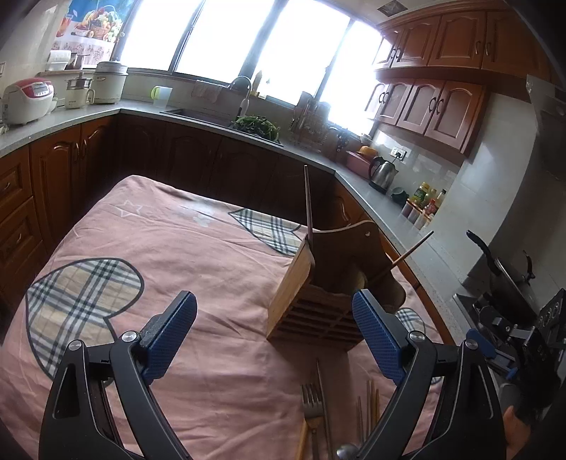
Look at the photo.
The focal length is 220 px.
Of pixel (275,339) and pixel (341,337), pixel (275,339) is lower.
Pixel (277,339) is 0 centimeters above the table.
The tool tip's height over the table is 16 centimeters.
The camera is 25 centimeters above the table.
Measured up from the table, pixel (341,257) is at 12 centimeters.
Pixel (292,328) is 3 centimeters above the table.
